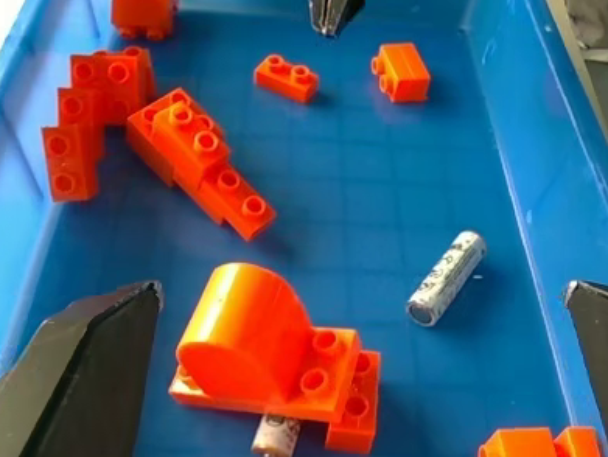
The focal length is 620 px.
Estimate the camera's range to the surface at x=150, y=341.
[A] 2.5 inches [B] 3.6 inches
B
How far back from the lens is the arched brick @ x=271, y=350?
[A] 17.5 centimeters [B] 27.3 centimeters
A
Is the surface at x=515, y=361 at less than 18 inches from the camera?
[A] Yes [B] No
A
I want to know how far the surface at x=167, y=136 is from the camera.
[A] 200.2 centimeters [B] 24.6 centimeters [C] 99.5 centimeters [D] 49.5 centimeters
B
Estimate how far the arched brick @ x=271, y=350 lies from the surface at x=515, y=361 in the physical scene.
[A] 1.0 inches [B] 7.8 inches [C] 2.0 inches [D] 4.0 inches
D
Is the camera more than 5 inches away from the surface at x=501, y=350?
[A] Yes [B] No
A
